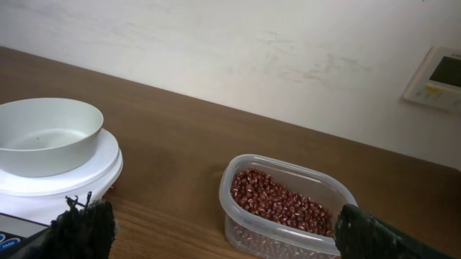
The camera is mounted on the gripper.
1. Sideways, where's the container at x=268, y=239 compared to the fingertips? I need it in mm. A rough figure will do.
right: 41
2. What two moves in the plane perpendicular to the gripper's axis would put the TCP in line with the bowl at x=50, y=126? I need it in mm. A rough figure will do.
left: 244; down: 57
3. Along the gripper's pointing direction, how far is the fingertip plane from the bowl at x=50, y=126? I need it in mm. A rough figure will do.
216
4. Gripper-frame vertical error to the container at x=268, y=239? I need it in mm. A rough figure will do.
down: 135
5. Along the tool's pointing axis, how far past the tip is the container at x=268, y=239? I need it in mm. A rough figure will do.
101
